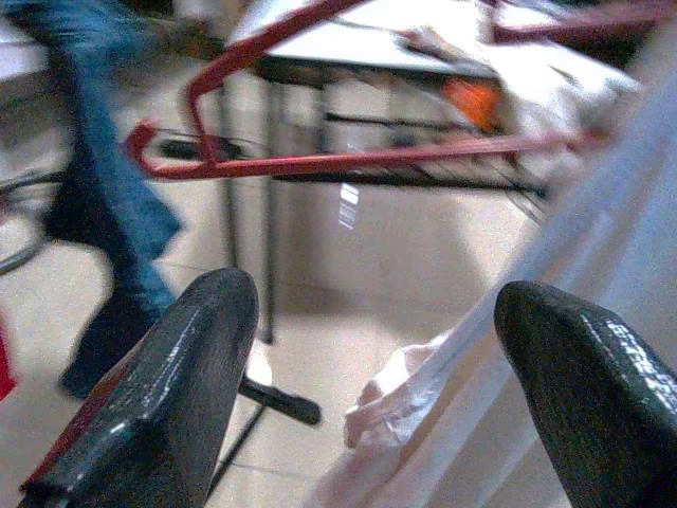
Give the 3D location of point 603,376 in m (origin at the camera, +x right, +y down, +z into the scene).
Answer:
(0.040, 0.018, 0.065)

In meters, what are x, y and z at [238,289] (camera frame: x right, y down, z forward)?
(-0.022, 0.007, 0.090)

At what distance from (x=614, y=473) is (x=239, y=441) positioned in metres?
0.89

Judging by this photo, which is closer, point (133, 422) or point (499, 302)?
point (133, 422)

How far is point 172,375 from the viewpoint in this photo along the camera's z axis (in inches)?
2.45

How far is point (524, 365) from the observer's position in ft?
0.30

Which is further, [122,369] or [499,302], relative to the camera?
[499,302]

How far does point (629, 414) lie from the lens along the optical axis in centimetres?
6.0

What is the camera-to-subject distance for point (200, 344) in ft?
0.23

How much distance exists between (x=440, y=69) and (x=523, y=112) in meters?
0.16

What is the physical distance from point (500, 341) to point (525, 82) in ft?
2.38

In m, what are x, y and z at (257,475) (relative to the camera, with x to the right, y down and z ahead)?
(-0.159, 0.413, 0.809)

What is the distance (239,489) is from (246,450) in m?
0.07

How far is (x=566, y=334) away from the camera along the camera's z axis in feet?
0.24

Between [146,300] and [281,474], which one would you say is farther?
[281,474]

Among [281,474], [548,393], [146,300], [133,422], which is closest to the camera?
[133,422]

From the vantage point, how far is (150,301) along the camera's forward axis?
44.7 cm

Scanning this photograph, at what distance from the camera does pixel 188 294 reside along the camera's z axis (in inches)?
3.14

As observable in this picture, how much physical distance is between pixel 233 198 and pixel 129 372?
2.101 ft

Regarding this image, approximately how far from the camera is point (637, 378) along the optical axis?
6.2cm

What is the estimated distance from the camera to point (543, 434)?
0.08 m

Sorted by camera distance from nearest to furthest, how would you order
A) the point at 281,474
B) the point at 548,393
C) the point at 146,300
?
the point at 548,393 → the point at 146,300 → the point at 281,474

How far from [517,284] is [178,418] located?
7.4 cm
